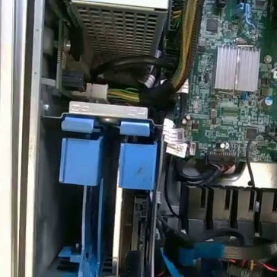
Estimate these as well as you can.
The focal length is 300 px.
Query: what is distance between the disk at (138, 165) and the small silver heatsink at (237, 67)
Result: 18.6 cm
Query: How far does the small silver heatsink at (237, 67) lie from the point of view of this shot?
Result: 30.1 cm
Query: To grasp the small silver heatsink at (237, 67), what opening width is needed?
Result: 4.3 cm
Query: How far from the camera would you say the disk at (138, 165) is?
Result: 17.5 cm
